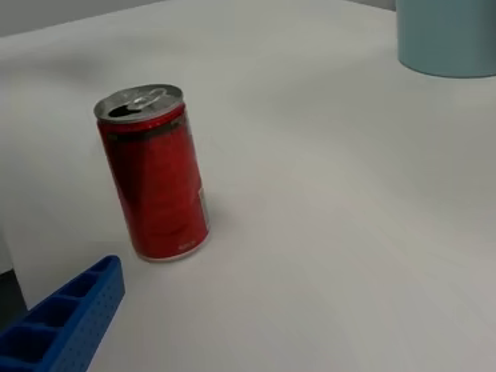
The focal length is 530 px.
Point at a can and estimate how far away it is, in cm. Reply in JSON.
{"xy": [154, 172], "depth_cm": 30.5}
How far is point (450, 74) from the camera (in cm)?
57.3
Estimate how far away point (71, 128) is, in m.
0.530
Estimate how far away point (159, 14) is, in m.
0.937
